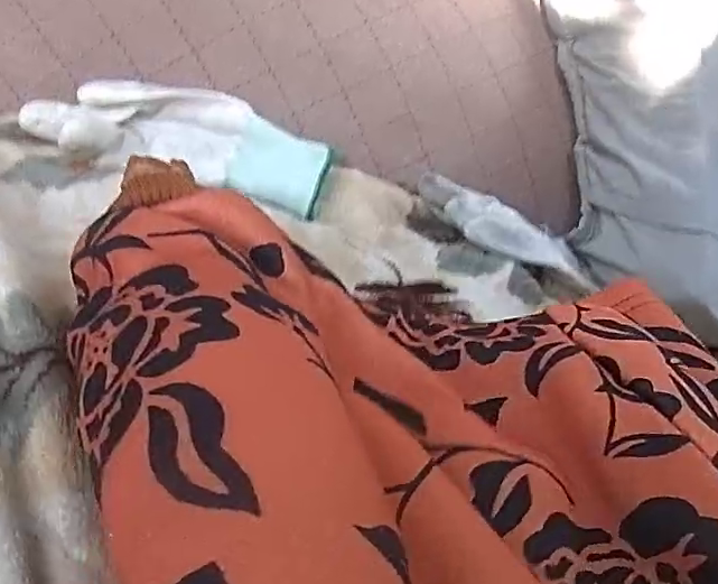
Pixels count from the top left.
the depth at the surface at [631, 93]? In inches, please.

About 15.9 inches.

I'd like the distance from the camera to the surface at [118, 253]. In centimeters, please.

18.5 centimeters, roughly.

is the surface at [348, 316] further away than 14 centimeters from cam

yes

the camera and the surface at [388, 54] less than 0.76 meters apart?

yes

